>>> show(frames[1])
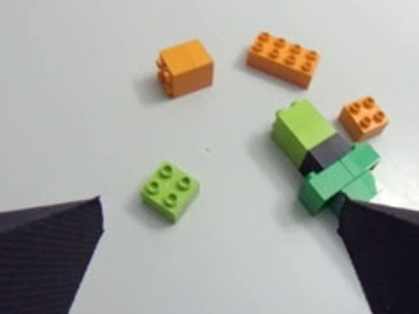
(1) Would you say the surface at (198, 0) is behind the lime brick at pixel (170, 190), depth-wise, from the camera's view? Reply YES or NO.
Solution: YES
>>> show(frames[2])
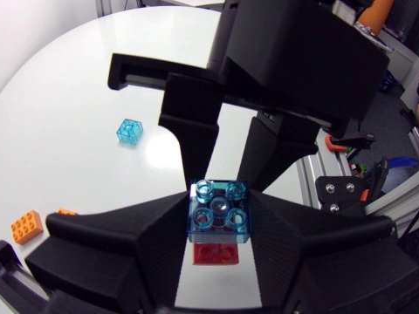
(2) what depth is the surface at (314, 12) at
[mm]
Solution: 31 mm or so.
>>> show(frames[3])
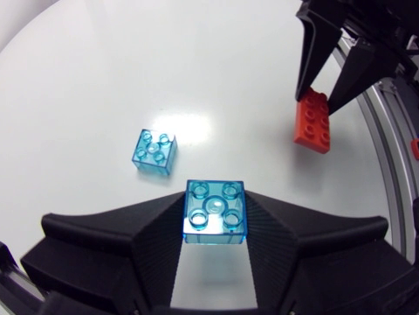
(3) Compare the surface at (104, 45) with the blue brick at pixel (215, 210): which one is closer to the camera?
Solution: The blue brick at pixel (215, 210), it seems.
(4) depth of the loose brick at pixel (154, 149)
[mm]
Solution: Depth: 162 mm.
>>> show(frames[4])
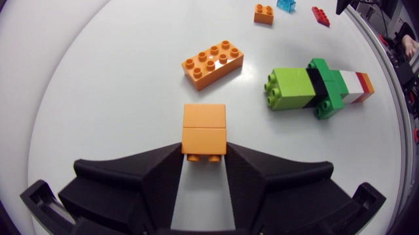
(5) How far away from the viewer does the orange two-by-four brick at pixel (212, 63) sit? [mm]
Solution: Somewhere near 147 mm.
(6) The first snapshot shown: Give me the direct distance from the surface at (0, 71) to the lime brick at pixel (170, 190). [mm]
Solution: The distance is about 221 mm.
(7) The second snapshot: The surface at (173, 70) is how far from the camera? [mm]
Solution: I'd say 92 mm.
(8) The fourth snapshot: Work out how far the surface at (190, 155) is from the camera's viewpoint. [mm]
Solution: Close to 108 mm.
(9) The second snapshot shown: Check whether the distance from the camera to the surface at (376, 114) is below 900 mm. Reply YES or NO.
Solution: NO
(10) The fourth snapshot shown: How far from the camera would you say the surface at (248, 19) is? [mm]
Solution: It's about 208 mm away.
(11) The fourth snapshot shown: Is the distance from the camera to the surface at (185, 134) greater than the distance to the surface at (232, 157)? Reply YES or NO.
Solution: YES
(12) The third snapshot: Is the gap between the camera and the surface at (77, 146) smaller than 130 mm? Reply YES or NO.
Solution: NO
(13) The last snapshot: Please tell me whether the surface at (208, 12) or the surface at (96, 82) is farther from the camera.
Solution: The surface at (208, 12) is the more distant one.
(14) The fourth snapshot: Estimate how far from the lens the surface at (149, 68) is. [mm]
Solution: Maybe 185 mm.
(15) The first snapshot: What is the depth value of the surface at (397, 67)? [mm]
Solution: Maybe 376 mm.
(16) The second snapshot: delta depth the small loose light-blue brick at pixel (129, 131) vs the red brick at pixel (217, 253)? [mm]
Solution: 163 mm behind.
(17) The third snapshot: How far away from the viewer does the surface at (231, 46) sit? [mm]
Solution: Approximately 244 mm.
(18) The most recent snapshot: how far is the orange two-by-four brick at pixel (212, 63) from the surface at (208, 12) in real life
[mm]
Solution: Best guess: 150 mm.
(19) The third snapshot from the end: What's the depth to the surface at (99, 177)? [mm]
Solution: 261 mm.
